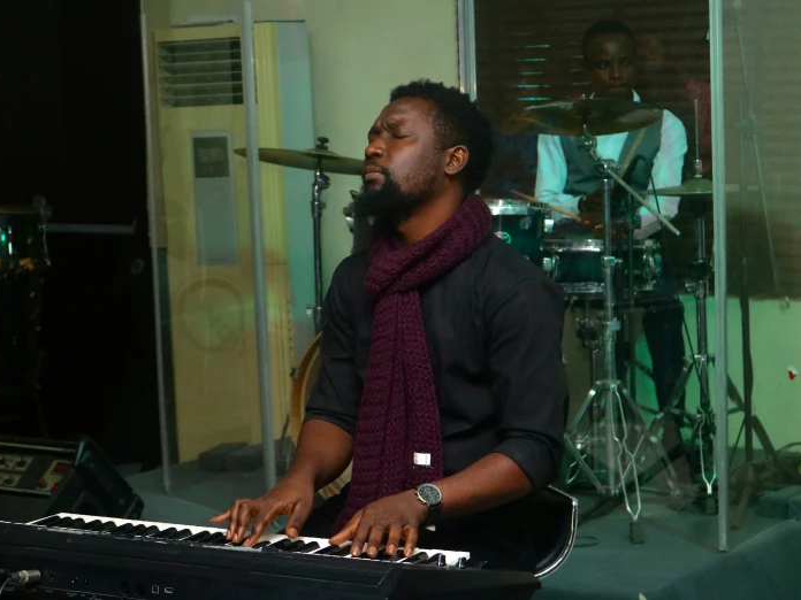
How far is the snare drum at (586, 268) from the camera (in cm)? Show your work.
Opposite edges: (542, 266), (662, 270)
Actual span ≈ 40.4 cm
Apparent span = sqrt((662 - 542)^2 + (270 - 266)^2) = 120 px
Focal length ≈ 1130 px
Depth = focal length * actual span / apparent span = 1130 * 40.4 / 120 = 380.4 cm
